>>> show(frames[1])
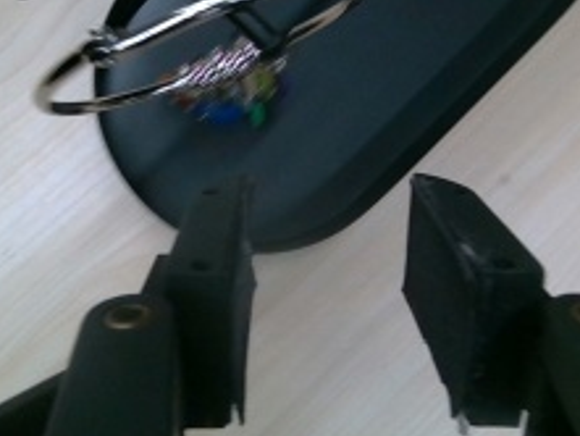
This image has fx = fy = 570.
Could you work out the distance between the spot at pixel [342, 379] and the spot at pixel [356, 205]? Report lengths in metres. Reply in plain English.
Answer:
The distance from the spot at pixel [342, 379] to the spot at pixel [356, 205] is 0.093 m.
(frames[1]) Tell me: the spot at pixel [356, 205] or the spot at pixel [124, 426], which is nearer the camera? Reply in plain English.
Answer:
From the camera's viewpoint, the closer of the spot at pixel [356, 205] and the spot at pixel [124, 426] is the spot at pixel [124, 426].
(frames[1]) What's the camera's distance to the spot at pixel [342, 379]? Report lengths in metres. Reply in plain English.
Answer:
Relative to the camera, the spot at pixel [342, 379] sits at a depth of 0.309 m.
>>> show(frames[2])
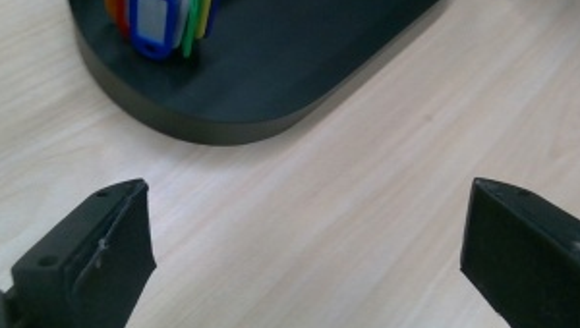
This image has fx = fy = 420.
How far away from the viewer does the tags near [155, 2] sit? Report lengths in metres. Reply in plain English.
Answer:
The estimated depth of the tags near [155, 2] from the camera is 0.193 m.
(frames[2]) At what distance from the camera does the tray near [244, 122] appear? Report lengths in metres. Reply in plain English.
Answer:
Measured from the camera, the tray near [244, 122] is 0.199 m away.
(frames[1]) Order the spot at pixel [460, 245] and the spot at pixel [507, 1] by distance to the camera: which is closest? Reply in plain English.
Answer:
The spot at pixel [460, 245] and the spot at pixel [507, 1] differ in depth, and the closer of them is the spot at pixel [460, 245].
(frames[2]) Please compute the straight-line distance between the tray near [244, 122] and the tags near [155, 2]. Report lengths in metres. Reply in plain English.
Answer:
Going straight from the tray near [244, 122] to the tags near [155, 2] covers 0.069 m.
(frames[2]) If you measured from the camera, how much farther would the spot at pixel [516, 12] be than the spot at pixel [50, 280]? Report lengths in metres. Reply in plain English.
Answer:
The spot at pixel [516, 12] is farther from the camera than the spot at pixel [50, 280] by 0.282 m.
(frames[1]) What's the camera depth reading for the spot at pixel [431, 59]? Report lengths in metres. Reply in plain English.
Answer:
The range from the camera to the spot at pixel [431, 59] is 0.301 m.
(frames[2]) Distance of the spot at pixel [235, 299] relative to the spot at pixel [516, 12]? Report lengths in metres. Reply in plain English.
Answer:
The straight-line distance between the spot at pixel [516, 12] and the spot at pixel [235, 299] is 0.312 m.
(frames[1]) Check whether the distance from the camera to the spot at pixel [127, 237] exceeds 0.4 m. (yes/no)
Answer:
no
